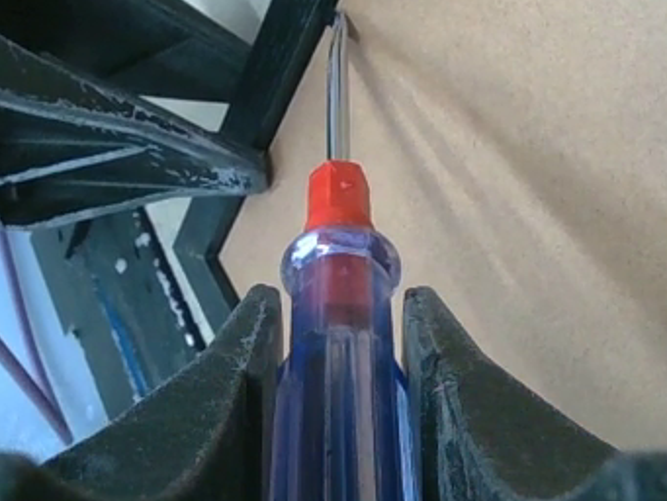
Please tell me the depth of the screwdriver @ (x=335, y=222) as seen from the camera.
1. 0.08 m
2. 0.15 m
2.
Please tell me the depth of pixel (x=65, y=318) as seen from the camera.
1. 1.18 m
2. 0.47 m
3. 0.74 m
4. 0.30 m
2.
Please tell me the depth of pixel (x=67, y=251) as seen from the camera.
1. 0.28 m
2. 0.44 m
2.
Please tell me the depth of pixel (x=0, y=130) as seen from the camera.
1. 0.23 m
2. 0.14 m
1.
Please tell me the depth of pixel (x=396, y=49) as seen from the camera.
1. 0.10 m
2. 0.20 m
2.
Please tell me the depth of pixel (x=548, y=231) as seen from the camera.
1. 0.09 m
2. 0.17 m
2.
